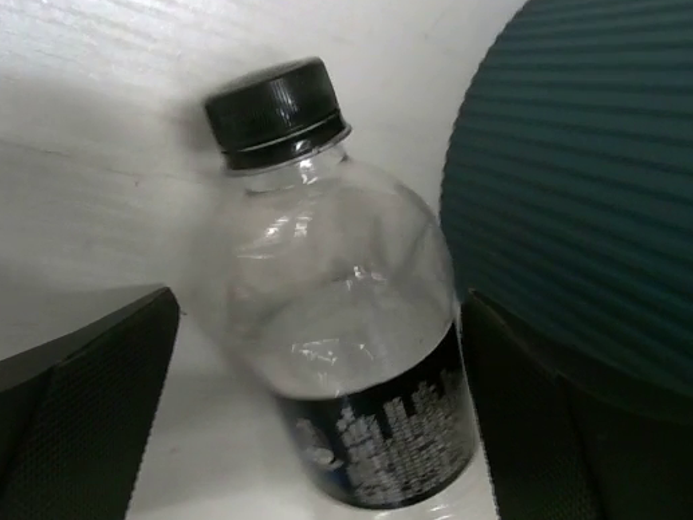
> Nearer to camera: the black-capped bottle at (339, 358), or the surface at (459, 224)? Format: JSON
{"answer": "black-capped bottle at (339, 358)"}
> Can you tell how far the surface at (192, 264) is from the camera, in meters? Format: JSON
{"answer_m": 0.146}
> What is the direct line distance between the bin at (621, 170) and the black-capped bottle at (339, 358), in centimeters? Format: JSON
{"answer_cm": 7.7}
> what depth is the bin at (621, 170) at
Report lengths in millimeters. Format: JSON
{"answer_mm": 119}
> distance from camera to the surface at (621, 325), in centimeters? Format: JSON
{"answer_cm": 11.7}
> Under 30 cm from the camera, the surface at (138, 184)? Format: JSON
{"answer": true}
